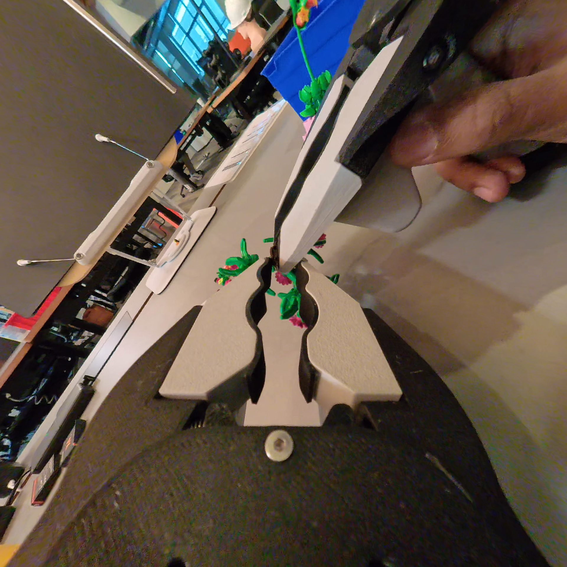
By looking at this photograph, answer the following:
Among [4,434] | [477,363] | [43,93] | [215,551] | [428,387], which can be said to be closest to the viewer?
[215,551]

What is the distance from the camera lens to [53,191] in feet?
1.255

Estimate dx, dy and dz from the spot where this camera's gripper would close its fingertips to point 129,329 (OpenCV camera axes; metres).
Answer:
(-0.318, 0.109, 0.340)

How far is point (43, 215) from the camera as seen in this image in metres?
0.383

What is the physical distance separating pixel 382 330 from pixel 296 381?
0.106m

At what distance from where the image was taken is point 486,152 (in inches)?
4.94

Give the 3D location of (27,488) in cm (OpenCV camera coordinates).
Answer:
(-44.1, 35.4, 41.1)

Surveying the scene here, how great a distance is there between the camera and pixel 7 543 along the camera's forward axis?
0.348 m

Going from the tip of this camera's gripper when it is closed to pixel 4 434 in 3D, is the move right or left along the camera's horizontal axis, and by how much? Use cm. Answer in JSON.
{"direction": "left", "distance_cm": 180.4}

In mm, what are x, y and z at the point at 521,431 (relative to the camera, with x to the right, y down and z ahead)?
(93, 58, 93)

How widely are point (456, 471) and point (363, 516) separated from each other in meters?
0.024

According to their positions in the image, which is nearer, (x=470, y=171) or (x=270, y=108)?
(x=470, y=171)

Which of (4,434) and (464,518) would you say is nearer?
(464,518)

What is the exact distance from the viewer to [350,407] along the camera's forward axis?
0.063 m

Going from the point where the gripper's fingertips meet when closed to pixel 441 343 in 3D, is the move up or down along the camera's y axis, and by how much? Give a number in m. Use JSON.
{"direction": "down", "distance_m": 0.046}

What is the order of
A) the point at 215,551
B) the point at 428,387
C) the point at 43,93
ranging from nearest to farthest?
the point at 215,551 < the point at 428,387 < the point at 43,93

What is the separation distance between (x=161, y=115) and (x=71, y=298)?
1527 millimetres

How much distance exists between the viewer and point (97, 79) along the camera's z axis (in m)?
0.382

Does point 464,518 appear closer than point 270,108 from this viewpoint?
Yes

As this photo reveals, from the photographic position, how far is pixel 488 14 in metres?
0.066

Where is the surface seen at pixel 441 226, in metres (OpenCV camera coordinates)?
(0.106, -0.038, 0.159)

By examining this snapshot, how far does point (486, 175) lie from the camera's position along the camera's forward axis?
126 millimetres

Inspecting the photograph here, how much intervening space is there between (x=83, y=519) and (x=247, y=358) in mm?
44

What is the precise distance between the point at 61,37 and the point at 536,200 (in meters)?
0.630

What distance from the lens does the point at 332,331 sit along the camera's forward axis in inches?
3.29

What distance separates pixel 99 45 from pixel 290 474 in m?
0.609

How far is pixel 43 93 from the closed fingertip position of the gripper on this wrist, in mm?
512
